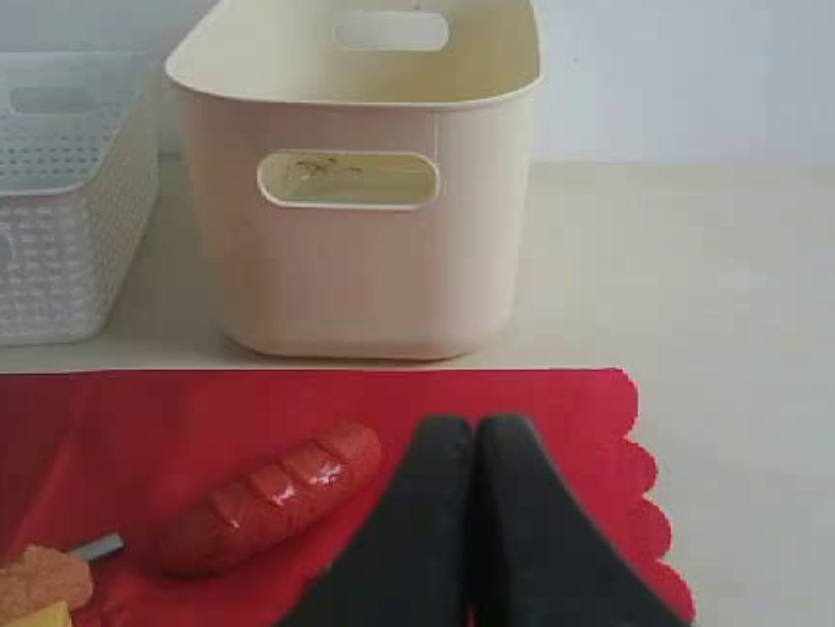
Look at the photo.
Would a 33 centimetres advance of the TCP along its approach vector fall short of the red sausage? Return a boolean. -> false
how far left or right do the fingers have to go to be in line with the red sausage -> left by 7.2 centimetres
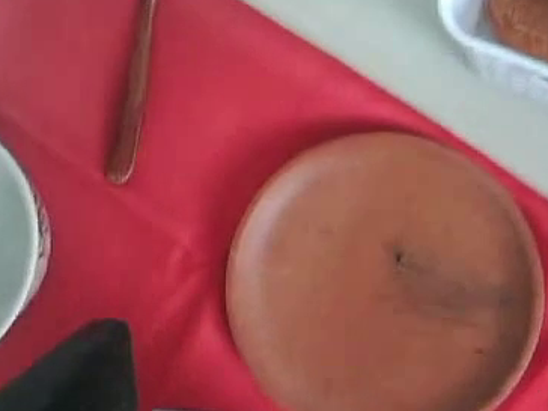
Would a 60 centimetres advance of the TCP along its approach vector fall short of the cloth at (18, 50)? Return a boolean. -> false
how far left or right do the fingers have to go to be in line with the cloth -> left by 17.5 centimetres
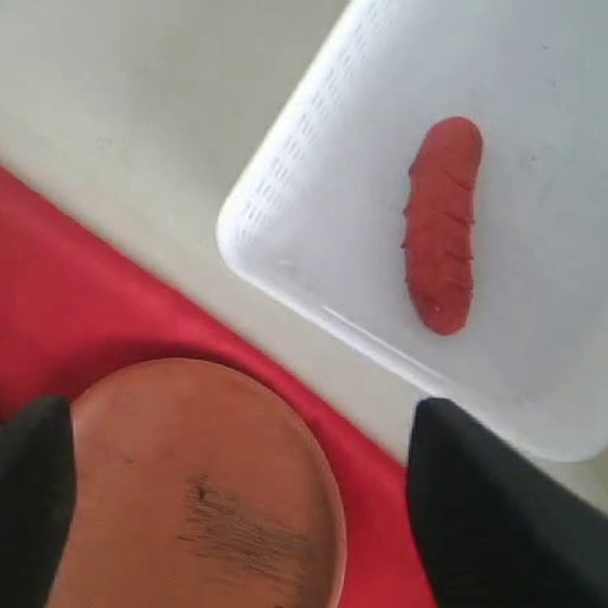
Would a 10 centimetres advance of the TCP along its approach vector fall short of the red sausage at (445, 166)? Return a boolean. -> true
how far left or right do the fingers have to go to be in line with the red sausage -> right by 9.0 centimetres
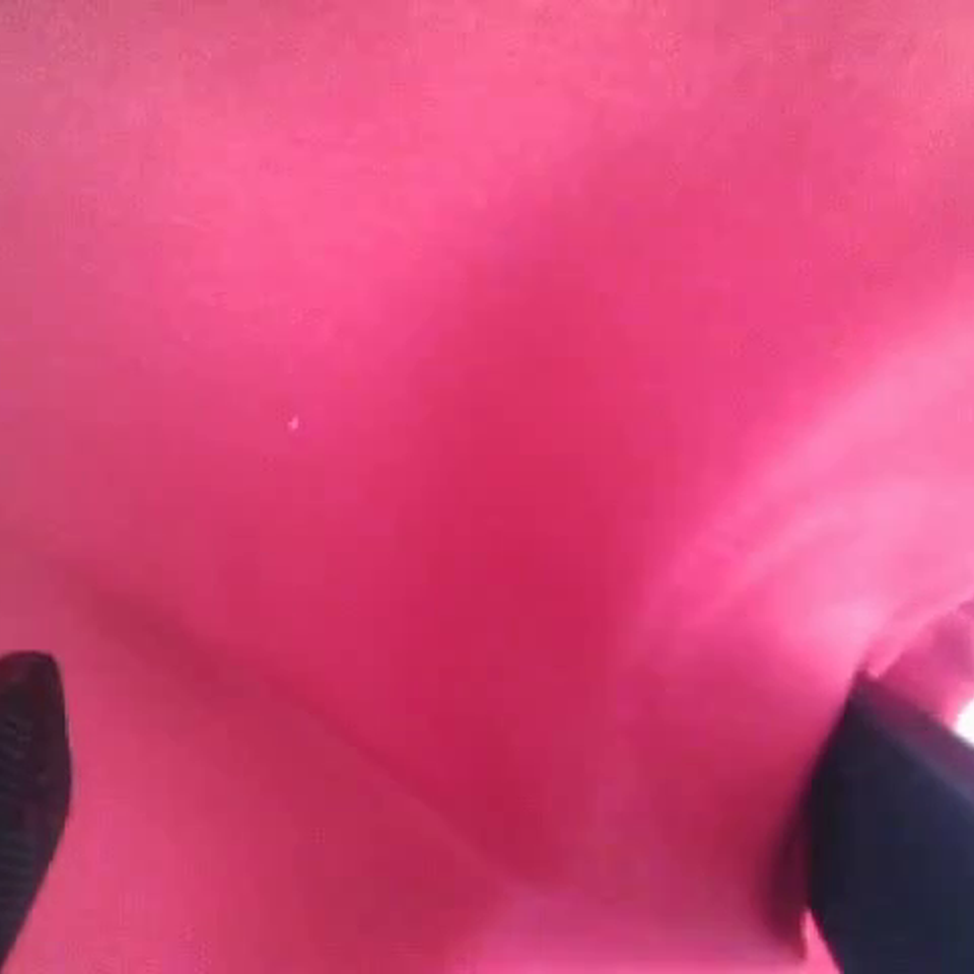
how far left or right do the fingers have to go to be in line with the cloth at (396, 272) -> left by 0.4 centimetres
